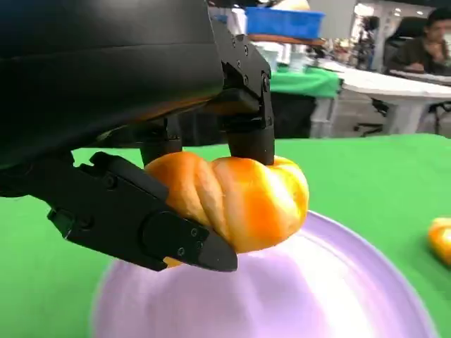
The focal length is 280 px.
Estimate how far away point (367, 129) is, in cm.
267.9
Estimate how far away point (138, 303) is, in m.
0.181
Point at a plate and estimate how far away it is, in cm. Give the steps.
Position in the image: (323, 284)
Endpoints: (106, 274), (400, 274)
Size in the image = 400 − 106 = 294 px
Real size ≈ 20.0 cm
Depth = focal length × real size ÷ size in the image = 280 × 20.0 ÷ 294 = 19.0 cm
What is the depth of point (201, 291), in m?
0.198
